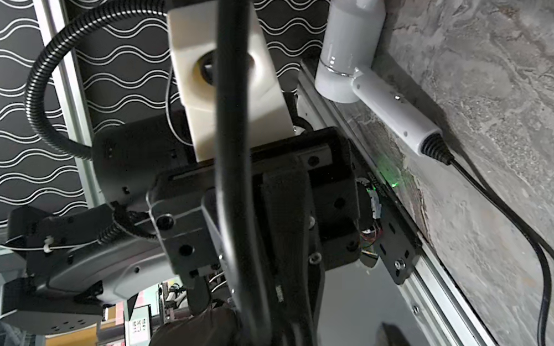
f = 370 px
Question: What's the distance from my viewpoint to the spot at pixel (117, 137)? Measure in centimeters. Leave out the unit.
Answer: 25.0

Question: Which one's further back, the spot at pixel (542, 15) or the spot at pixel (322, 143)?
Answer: spot at pixel (542, 15)

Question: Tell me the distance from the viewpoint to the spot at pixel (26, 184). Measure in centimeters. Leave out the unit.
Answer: 65.2

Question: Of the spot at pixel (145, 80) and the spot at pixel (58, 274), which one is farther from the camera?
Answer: spot at pixel (145, 80)

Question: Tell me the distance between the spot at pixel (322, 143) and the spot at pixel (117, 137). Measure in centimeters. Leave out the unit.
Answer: 14.1

